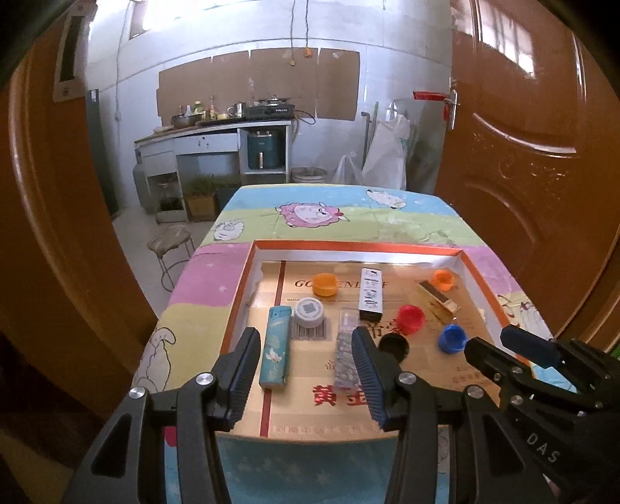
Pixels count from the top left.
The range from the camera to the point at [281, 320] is 220 mm.
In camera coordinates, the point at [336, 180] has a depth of 1218 mm.
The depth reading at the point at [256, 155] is 1523 mm.
